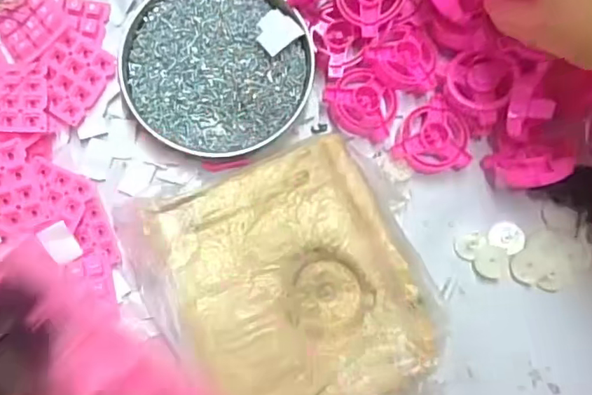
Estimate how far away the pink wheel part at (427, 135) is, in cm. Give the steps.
Edge pixels: (391, 151), (470, 151)
Actual span ≈ 5.7 cm
Span in the image = 470 - 391 = 79 px
Focal length ≈ 530 px
Distance from the camera = focal length × actual span / span in the image = 530 × 5.7 / 79 = 38.2 cm
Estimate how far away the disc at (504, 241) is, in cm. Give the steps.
Edge pixels: (490, 228), (524, 248)
Actual span ≈ 2.8 cm
Span in the image = √((524 - 490)² + (248 - 228)²) = 39 px
Distance from the camera = focal length × actual span / span in the image = 530 × 2.8 / 39 = 38.1 cm
